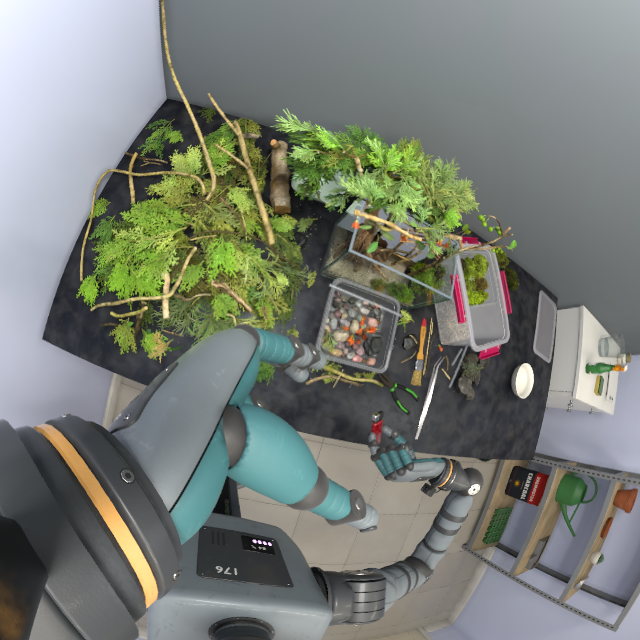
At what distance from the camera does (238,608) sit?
0.21 meters

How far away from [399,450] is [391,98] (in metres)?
0.74

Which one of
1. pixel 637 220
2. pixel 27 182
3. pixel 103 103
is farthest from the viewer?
pixel 637 220

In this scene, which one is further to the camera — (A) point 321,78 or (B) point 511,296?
(B) point 511,296

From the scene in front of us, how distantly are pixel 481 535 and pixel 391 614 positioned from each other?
0.97m

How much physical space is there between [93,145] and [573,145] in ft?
3.64

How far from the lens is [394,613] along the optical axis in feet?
4.83

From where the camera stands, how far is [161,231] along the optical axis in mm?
567

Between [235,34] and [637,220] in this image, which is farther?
[637,220]

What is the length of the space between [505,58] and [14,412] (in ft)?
4.25

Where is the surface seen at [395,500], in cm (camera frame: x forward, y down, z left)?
(155.5, 111.4, -46.6)

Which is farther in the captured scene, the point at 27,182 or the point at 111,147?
the point at 111,147

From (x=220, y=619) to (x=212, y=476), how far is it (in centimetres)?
33.0

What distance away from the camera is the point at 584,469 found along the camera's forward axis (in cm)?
113.2

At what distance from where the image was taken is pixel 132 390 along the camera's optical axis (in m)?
1.19

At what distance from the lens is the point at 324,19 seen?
1.211 ft

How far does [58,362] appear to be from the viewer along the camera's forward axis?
60.4 centimetres

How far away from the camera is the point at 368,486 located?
4.953 feet

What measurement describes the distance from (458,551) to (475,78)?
2.81 metres

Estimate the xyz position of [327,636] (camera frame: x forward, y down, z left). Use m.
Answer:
(1.294, 2.356, -0.056)

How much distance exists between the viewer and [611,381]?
110.8 cm

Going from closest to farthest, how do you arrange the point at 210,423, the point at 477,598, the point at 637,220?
1. the point at 210,423
2. the point at 637,220
3. the point at 477,598

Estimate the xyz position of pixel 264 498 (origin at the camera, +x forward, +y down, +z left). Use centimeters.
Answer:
(132.9, 92.7, 28.8)
